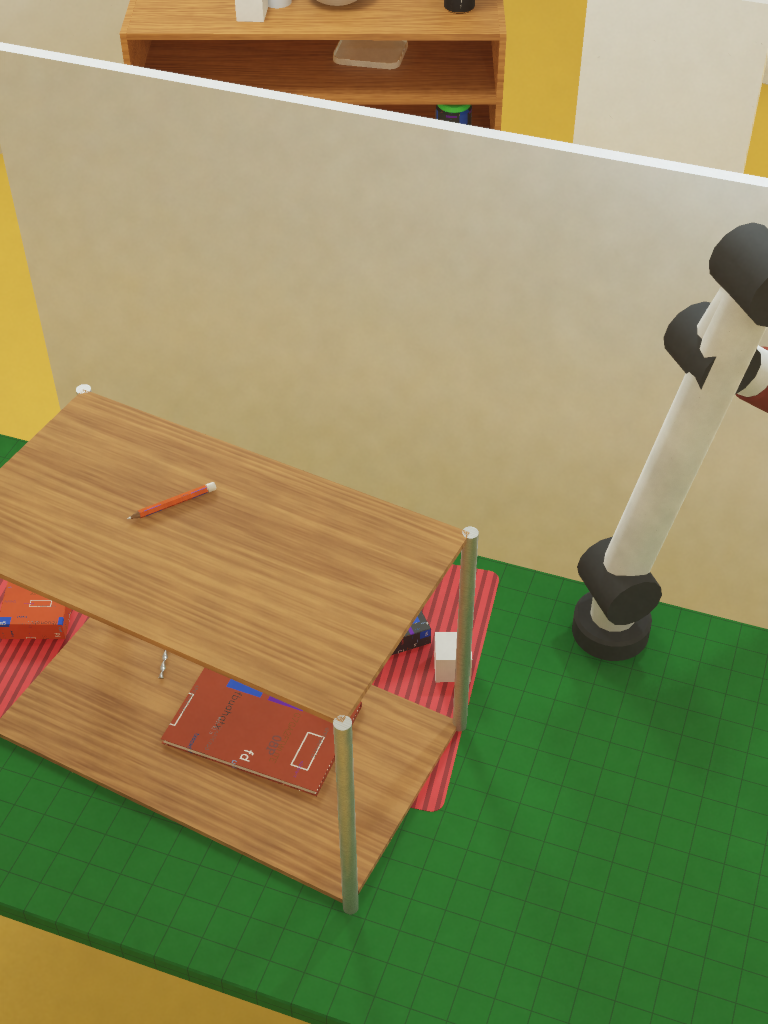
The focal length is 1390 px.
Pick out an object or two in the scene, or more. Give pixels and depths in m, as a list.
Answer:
- pencil [174,501]: 1.384 m

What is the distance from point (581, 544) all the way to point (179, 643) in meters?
1.024

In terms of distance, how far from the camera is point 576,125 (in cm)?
296.0

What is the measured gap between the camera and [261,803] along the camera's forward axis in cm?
150.9

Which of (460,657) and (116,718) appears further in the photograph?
(116,718)

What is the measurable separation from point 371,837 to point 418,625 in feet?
0.925

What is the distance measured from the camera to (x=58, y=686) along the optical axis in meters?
1.622

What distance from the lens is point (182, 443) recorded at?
4.771ft

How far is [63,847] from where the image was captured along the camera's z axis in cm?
148.1

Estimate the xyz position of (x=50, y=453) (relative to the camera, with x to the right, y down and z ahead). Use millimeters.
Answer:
(-347, -61, 1445)

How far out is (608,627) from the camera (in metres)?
1.638

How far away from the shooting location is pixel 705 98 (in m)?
2.820

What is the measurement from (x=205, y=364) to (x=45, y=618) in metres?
0.631

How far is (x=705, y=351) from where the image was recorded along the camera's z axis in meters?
1.398

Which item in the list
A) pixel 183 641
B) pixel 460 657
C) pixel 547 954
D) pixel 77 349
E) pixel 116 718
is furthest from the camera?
pixel 77 349

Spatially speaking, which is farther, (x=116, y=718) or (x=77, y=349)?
(x=77, y=349)

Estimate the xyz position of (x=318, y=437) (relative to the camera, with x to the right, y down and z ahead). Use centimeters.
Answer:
(-10.4, -11.8, 219.7)

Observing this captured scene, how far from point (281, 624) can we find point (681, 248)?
78.5 cm
